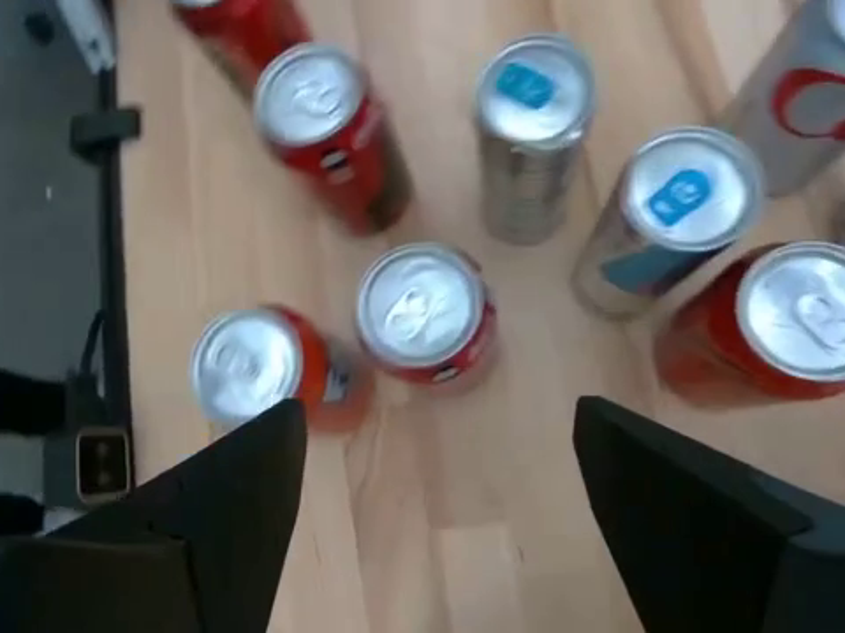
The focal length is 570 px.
How wide is the red can at pixel (317, 108) from the gripper's point of view? Answer in a sentence.
A gripper closing on the red can at pixel (317, 108) needs an opening of about 2.0 in.
